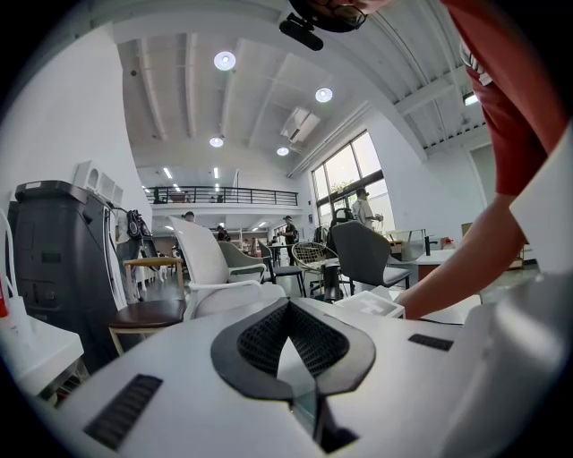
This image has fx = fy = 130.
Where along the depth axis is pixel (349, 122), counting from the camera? ~133.9 in
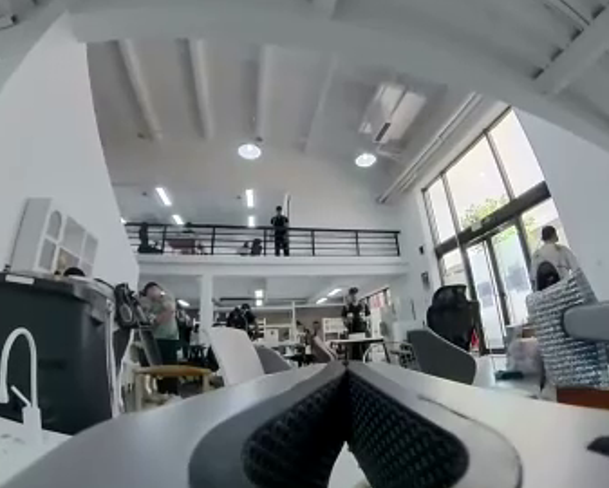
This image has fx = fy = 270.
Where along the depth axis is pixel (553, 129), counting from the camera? ~106.7 in
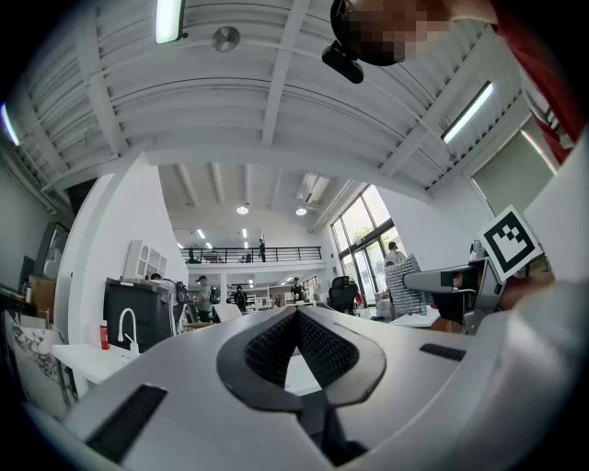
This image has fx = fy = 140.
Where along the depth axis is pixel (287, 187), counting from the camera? ~239.1 in
